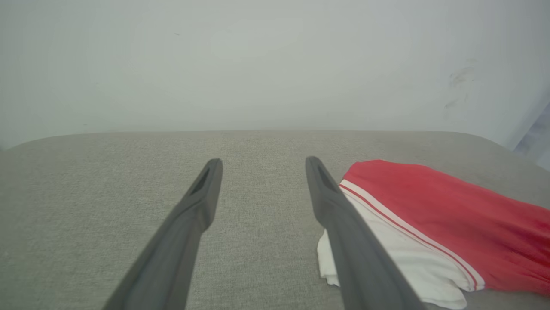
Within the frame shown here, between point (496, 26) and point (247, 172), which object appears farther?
point (496, 26)

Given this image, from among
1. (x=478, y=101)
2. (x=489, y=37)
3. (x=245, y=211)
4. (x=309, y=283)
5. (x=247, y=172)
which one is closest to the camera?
(x=309, y=283)

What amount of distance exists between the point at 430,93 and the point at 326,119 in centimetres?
34.4

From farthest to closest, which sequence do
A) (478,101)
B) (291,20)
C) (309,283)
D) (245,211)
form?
(478,101) > (291,20) > (245,211) > (309,283)

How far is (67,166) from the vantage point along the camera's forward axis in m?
0.29

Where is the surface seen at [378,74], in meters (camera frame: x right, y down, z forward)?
(0.300, -0.210, 0.590)

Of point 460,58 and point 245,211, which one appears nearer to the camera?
point 245,211

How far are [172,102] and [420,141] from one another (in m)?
0.60

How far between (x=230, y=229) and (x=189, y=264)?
0.528 ft

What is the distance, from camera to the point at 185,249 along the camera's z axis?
66 mm

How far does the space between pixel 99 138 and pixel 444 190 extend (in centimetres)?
52.9

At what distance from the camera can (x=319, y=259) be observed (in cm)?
20.1

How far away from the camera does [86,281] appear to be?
0.17 meters

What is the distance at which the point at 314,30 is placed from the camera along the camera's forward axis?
507mm

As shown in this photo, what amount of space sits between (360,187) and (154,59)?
516 millimetres

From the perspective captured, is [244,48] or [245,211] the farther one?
[244,48]

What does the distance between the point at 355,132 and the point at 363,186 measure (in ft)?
0.70

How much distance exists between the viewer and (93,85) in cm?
49.3

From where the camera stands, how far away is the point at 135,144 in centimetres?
35.5

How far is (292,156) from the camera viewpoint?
1.139ft

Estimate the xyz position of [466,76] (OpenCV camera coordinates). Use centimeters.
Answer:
(61.3, -22.7, 63.5)

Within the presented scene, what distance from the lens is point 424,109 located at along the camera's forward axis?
67.5 centimetres

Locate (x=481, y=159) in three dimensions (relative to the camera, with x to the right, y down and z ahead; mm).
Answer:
(414, 22, 399)
